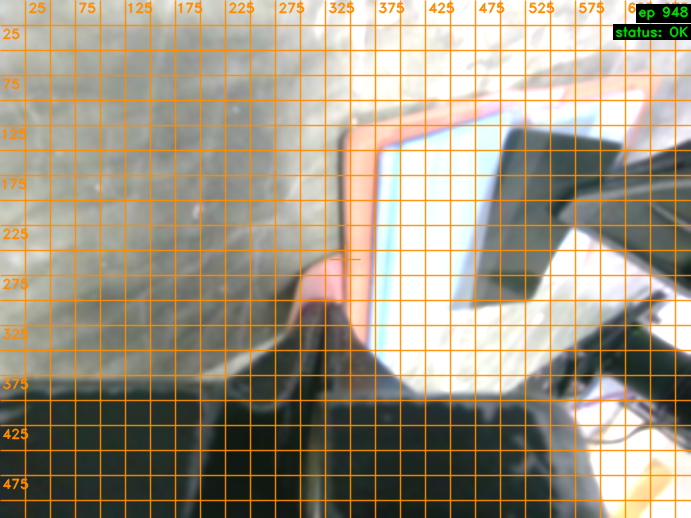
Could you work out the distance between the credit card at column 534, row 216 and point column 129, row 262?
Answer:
approx. 0.162 meters
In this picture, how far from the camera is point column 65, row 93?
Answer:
approx. 0.080 meters
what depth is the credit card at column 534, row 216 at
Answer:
approx. 0.187 meters
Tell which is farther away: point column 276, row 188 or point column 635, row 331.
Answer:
point column 635, row 331
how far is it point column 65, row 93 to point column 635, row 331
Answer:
approx. 0.512 meters
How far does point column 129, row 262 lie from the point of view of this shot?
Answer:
approx. 0.103 meters
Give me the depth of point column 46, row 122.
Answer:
approx. 0.080 meters
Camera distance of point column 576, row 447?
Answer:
approx. 0.031 meters
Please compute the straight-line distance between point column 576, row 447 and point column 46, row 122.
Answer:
approx. 0.098 meters
